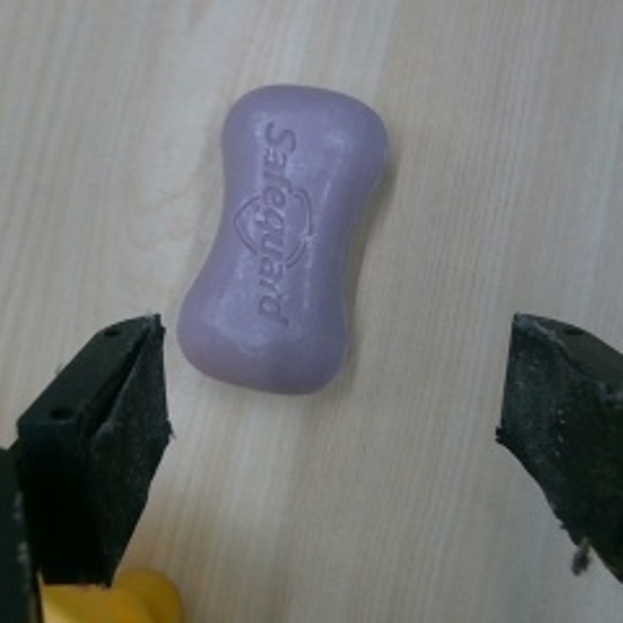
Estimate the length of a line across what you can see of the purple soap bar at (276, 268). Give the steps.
Actual size ~ 8.7 cm
Opposite edges: (252, 387), (314, 90)
Apparent size = sqrt((314 - 252)**2 + (387 - 90)**2) = 303 px
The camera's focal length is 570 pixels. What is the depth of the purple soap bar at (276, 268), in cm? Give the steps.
Distance from the camera = focal length * actual size / apparent size = 570 * 8.7 / 303 = 16.4 cm
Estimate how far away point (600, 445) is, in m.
0.07
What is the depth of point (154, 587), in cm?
17.3
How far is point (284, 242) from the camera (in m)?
0.16
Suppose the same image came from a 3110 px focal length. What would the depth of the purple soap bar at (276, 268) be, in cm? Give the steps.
Distance from the camera = focal length * actual size / apparent size = 3110 * 8.7 / 303 = 89.3 cm
